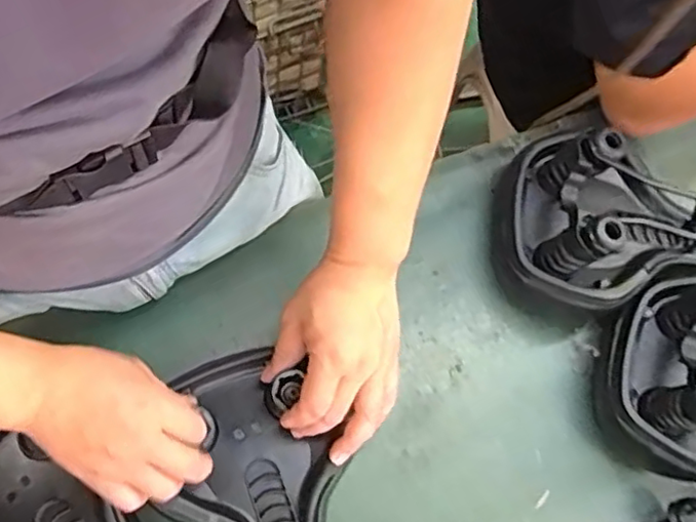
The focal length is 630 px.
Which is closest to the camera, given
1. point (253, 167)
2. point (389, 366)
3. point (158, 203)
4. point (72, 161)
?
point (72, 161)

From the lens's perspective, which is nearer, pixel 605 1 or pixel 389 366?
pixel 389 366

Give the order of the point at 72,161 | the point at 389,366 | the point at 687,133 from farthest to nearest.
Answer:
1. the point at 687,133
2. the point at 389,366
3. the point at 72,161

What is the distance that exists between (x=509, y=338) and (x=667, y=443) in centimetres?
16.1

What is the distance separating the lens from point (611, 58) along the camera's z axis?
67.2 centimetres

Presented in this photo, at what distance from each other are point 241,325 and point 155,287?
9.9 centimetres

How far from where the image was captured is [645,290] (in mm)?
608

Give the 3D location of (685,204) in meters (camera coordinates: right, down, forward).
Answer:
(0.319, -0.051, 0.650)

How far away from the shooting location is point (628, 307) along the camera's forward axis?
0.611 meters

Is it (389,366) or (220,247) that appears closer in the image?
(389,366)

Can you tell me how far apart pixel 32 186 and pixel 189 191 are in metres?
0.117

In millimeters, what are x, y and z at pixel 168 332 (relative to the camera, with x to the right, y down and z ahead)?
(-176, 71, 598)

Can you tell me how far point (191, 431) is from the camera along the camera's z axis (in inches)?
17.42

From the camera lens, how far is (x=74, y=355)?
0.411 m

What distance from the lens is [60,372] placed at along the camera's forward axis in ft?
1.313

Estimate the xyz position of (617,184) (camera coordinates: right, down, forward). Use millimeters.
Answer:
(264, -74, 668)

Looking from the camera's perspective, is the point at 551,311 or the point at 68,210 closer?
the point at 68,210

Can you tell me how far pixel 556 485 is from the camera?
0.600 m

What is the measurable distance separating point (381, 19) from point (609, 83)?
41.4cm

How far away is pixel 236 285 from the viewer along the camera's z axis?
2.102 ft

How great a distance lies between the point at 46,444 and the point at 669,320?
54.9 centimetres

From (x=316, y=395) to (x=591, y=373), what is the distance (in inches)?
12.37

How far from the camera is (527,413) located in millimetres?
621
